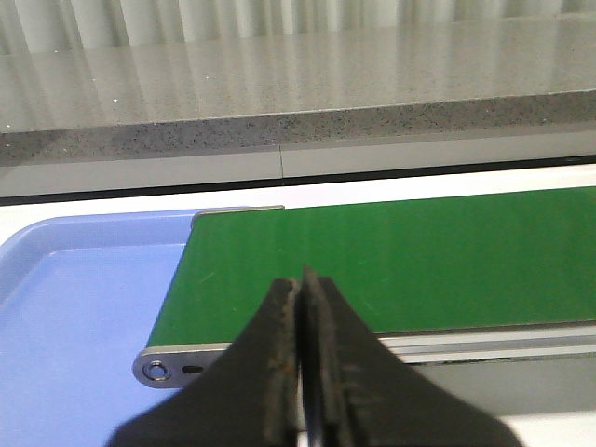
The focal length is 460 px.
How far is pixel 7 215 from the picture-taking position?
0.559 m

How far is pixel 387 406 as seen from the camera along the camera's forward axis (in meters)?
0.064

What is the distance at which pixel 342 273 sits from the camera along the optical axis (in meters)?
0.304

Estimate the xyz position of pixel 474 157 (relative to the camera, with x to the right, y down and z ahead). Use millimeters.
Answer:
(219, -56, 573)

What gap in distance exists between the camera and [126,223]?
1.529 ft

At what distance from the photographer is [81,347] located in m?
0.352

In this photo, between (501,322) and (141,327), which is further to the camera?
(141,327)

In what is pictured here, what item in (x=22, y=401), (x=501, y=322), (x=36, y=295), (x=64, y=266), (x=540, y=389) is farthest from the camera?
(x=64, y=266)

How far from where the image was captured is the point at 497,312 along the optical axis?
0.261 m

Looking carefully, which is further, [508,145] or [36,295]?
[508,145]

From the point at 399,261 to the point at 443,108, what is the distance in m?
0.279

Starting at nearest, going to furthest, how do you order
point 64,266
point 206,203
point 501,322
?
point 501,322, point 64,266, point 206,203

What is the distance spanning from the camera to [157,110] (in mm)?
579

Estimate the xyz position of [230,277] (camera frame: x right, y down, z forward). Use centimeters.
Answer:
(-4.6, 5.1, 30.9)

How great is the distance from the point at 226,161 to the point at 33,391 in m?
0.326

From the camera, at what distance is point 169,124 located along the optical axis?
0.538 m

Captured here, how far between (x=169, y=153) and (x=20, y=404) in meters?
0.319

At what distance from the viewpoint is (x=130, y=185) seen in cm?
58.6

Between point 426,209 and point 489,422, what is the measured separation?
1.037 ft

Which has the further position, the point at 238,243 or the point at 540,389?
the point at 238,243

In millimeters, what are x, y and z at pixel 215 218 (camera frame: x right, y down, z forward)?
(-69, 13, 380)

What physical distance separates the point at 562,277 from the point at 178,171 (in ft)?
1.444

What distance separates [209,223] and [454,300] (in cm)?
19.9
